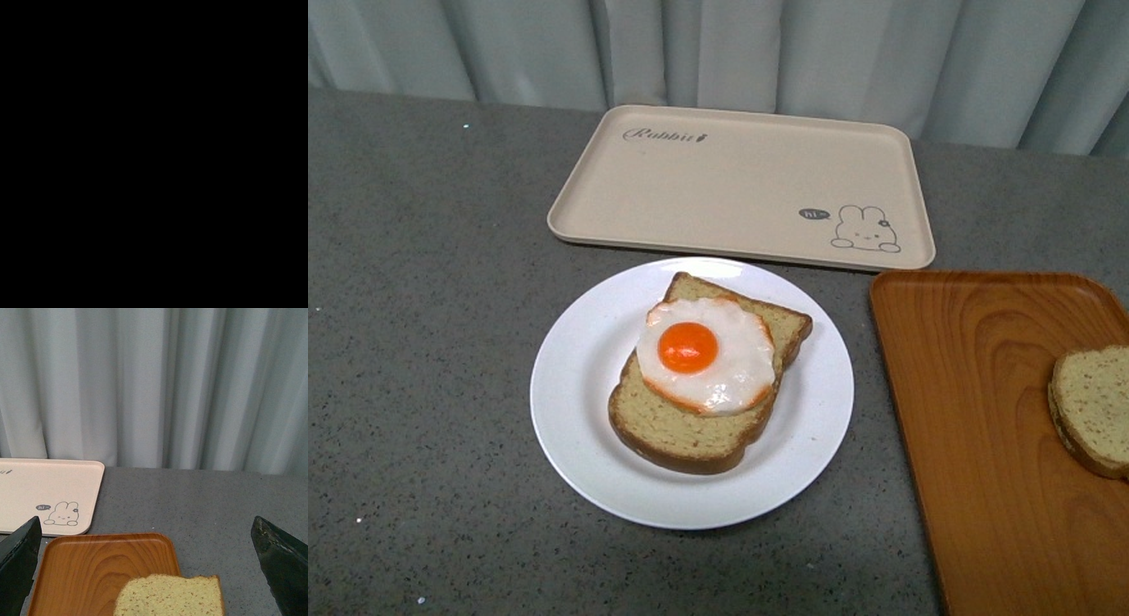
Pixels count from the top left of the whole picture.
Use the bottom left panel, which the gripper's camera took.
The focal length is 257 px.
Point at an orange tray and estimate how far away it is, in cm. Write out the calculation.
Position in the image: (97, 565)
Endpoints: (37, 577), (180, 572)
Span in the image = √((180 - 37)² + (577 - 572)²) = 143 px
Real span ≈ 22.3 cm
Distance from the camera = focal length · real span / span in the image = 257 · 22.3 / 143 = 40.1 cm
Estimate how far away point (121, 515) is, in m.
0.524
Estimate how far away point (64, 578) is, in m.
0.398
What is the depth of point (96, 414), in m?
0.620
